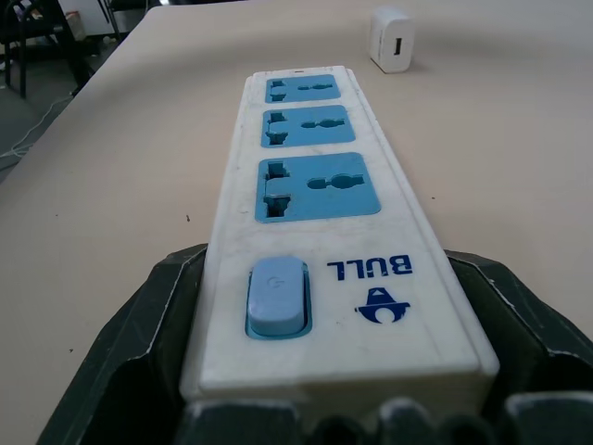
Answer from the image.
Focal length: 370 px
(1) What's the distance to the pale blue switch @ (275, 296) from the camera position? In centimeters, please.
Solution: Roughly 6.8 cm.
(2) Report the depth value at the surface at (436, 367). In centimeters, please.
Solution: Roughly 6.0 cm.
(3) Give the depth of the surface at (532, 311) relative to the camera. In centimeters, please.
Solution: Roughly 6.4 cm.
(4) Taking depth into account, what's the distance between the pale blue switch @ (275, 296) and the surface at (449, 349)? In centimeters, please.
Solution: Roughly 3.2 cm.
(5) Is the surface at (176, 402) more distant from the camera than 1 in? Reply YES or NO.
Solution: YES.
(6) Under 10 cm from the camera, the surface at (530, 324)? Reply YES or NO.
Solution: YES.
